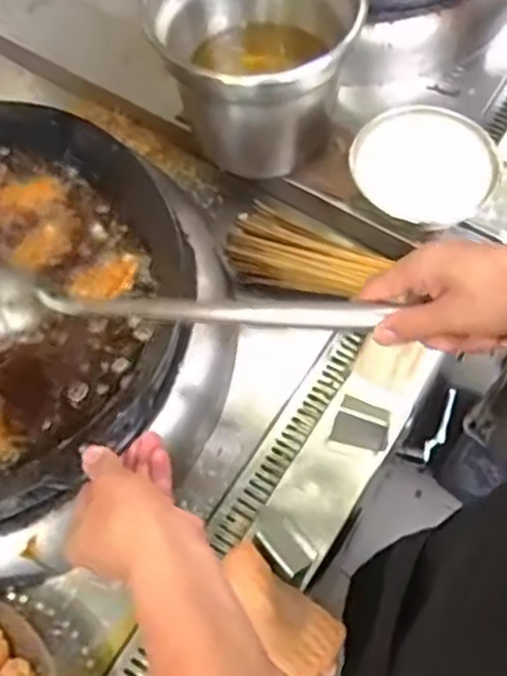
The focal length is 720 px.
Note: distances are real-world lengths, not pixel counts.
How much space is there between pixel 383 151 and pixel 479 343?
37.2 cm

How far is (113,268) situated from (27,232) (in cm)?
10.4

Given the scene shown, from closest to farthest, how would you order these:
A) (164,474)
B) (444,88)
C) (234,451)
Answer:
(164,474)
(234,451)
(444,88)

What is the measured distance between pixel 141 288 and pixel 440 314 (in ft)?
1.094

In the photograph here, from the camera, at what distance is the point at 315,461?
732 mm

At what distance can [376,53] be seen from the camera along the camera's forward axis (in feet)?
3.121

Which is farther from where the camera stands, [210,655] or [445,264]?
[445,264]

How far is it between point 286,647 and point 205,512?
208 millimetres

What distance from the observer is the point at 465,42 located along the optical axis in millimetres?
972

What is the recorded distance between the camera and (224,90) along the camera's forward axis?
728 millimetres

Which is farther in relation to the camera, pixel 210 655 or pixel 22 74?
pixel 22 74

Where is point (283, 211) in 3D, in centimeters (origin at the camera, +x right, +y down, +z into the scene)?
(4.0, -16.5, 93.0)

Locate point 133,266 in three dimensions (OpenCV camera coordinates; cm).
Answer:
(-11.5, -7.1, 70.8)

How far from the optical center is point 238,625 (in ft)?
1.384

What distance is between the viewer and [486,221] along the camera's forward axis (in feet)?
2.707

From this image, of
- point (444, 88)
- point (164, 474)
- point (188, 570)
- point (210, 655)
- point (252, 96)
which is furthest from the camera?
point (444, 88)

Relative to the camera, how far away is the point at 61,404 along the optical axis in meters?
0.662

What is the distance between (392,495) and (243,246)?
2.616ft

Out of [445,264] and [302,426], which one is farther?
[302,426]

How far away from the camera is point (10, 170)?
777mm

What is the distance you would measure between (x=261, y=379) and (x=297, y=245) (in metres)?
0.160

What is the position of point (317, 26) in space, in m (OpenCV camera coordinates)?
(0.077, -0.374, 0.836)

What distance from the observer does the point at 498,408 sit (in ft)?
3.821
